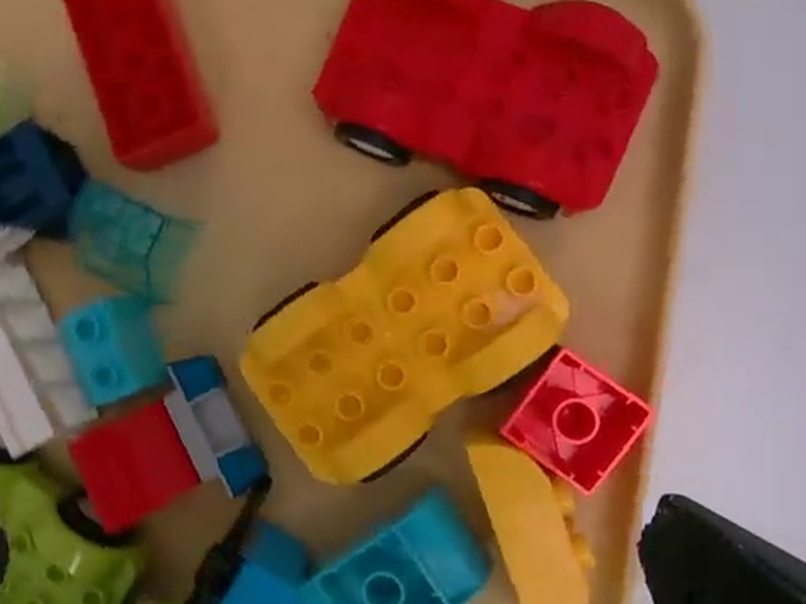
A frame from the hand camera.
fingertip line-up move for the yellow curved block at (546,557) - Right 6 centimetres, down 8 centimetres.
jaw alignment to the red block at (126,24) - Left 6 centimetres, up 6 centimetres.
